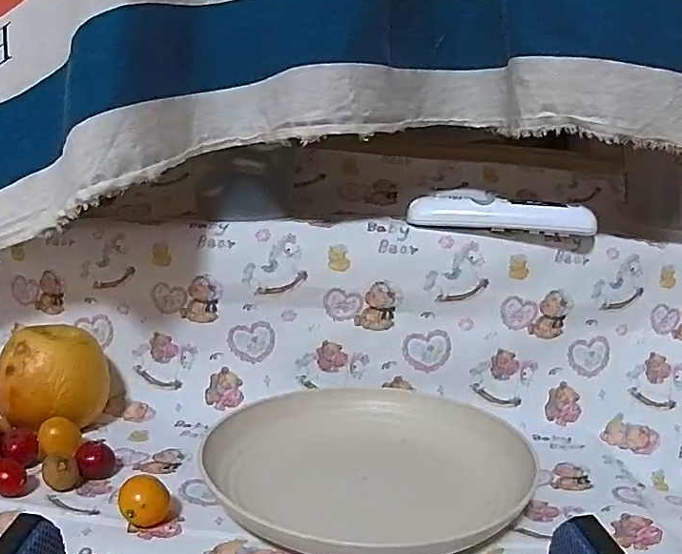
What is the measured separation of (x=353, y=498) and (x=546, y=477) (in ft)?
0.431

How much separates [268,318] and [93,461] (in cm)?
17.0

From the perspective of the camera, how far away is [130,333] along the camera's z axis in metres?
0.442

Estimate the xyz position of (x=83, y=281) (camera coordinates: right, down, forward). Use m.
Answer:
(-0.203, 0.000, 0.433)

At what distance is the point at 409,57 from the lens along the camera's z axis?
40.9 cm

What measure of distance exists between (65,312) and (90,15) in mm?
242

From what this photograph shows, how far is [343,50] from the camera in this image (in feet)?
1.153

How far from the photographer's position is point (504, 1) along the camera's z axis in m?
0.373

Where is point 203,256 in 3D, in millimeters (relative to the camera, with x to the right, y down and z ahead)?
(-101, -16, 425)

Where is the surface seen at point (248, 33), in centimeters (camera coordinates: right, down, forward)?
(-6.1, -16.9, 37.5)

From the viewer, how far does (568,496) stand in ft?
1.044

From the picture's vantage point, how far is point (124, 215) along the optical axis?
51.2cm

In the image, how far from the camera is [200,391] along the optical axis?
439 mm

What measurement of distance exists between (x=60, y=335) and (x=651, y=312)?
453 millimetres

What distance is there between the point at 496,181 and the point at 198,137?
285mm

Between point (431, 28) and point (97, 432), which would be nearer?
point (97, 432)

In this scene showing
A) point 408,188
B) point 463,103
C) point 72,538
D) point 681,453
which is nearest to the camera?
point 72,538

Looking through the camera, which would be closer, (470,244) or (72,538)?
(72,538)

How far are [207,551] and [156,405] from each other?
0.624ft

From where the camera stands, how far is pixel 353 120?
363 mm

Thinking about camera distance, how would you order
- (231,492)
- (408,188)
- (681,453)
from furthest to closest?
(408,188)
(681,453)
(231,492)

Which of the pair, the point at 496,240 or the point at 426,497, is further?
the point at 496,240

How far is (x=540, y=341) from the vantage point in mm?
429
